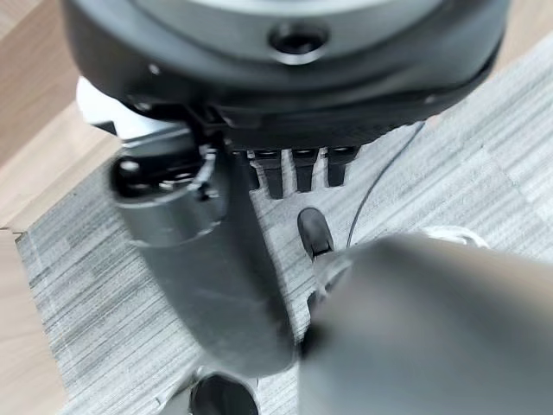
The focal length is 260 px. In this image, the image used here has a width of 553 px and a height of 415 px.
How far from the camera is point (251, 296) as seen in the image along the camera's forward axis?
2.98 inches

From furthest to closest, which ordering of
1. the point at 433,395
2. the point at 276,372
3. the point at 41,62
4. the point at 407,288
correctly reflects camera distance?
the point at 41,62, the point at 276,372, the point at 407,288, the point at 433,395

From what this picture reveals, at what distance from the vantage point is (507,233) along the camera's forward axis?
547 mm

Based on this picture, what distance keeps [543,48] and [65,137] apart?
40.79 inches

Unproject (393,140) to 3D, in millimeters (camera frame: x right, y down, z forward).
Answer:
(258, -164, 566)

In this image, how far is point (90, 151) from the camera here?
549 millimetres

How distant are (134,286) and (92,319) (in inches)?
5.11

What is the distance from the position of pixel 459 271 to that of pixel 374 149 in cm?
55.6

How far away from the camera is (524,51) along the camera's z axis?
546mm

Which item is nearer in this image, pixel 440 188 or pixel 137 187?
pixel 137 187

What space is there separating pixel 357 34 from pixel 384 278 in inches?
3.47

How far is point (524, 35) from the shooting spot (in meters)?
0.545

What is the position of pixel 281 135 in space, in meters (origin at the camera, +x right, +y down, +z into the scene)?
(0.002, -0.020, 0.064)

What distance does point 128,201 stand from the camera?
0.187ft

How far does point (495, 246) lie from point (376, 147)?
1.072ft

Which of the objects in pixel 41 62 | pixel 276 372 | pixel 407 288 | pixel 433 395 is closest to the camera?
pixel 433 395

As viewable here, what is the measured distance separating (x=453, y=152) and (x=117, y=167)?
2.161 ft

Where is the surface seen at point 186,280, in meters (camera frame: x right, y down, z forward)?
(-0.023, 0.017, 0.067)

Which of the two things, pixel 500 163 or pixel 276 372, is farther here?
pixel 500 163

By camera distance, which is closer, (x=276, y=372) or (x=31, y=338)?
(x=276, y=372)

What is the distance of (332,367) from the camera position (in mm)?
96

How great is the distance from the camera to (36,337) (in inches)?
22.31

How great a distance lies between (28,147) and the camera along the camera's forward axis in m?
0.547
